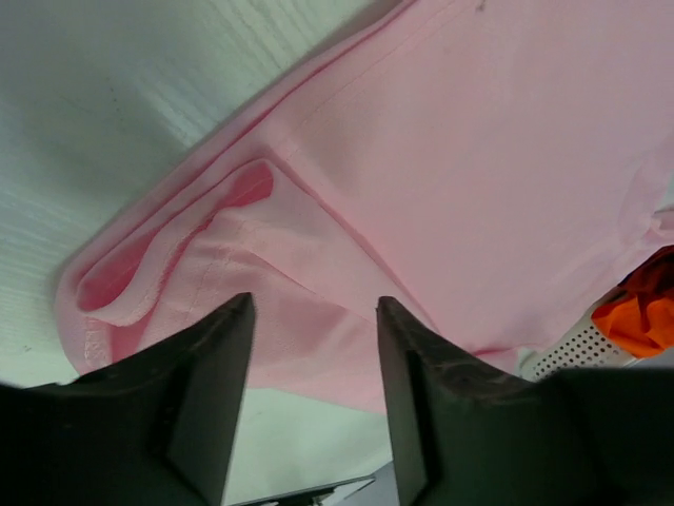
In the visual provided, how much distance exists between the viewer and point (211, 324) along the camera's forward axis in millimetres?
112

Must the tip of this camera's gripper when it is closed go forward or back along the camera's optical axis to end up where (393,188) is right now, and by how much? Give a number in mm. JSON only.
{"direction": "forward", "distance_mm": 42}

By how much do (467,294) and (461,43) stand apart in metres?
0.23

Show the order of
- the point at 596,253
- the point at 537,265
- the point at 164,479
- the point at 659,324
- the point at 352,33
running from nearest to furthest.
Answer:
the point at 164,479 → the point at 352,33 → the point at 537,265 → the point at 596,253 → the point at 659,324

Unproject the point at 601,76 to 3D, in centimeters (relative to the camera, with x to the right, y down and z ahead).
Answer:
(13.2, -8.8, 19.8)

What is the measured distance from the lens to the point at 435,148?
0.602ft

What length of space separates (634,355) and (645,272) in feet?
0.41

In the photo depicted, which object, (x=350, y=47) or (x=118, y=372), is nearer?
(x=118, y=372)

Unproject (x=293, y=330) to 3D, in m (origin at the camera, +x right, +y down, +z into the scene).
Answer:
(-0.021, 0.042, 0.238)

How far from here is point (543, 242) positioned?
32.8 centimetres

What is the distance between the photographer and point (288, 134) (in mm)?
143

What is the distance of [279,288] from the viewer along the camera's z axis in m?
0.20

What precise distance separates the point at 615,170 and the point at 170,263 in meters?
0.30

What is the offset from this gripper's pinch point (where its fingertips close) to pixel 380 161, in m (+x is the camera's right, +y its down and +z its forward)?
(0.027, -0.057, 0.025)

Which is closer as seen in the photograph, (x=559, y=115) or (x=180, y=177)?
(x=180, y=177)

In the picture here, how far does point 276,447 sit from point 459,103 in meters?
0.38

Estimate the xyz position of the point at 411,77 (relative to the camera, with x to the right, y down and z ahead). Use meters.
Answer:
(0.030, -0.065, 0.148)

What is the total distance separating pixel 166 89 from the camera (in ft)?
0.38

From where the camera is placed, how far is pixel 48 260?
139 millimetres

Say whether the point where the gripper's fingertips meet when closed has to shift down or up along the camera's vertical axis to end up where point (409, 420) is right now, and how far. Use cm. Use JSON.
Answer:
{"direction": "down", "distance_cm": 1.9}

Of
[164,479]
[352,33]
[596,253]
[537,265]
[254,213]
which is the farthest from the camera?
[596,253]

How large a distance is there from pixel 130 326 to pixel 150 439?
10.1 cm

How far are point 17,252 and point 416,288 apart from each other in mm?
223

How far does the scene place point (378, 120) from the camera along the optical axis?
157 millimetres

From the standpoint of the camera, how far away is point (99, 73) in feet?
0.34

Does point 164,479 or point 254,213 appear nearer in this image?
point 164,479

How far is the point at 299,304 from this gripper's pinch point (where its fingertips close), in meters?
0.08
